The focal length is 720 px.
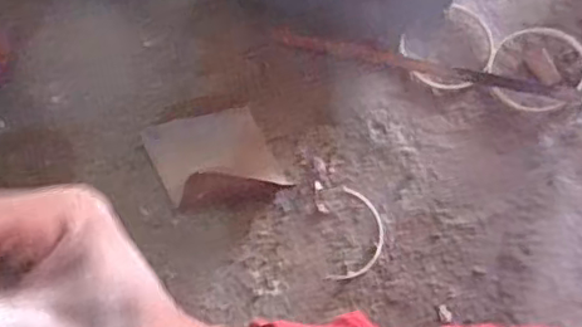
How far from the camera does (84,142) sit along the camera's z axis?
66.8 cm

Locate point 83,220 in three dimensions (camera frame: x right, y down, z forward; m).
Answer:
(-0.074, 0.020, 0.256)

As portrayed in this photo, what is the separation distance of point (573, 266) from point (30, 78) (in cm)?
52.3

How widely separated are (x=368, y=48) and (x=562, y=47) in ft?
0.632

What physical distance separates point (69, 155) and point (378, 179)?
288 millimetres

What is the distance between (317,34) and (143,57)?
0.166 meters

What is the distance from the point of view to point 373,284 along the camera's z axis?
25.18 inches

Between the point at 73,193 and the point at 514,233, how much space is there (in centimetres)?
47.8

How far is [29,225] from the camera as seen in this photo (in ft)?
0.812

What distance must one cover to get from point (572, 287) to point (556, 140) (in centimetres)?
13.5

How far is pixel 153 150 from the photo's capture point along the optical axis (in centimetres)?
66.5

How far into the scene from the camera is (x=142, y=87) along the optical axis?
673 mm

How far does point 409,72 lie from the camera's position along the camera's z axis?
71.4cm

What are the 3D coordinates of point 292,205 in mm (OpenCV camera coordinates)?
(1, 39, 664)

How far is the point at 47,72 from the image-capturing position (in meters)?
0.683

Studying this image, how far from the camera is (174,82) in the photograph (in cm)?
67.4

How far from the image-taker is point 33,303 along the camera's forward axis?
0.244 meters

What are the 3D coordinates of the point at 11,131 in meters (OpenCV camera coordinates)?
(-0.261, -0.030, 0.673)
